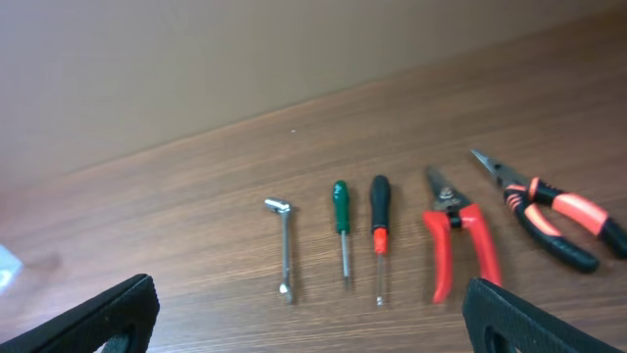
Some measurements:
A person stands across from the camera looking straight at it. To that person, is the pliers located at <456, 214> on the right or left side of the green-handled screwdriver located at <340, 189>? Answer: Left.
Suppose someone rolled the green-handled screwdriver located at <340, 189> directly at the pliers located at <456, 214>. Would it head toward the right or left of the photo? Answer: Right.
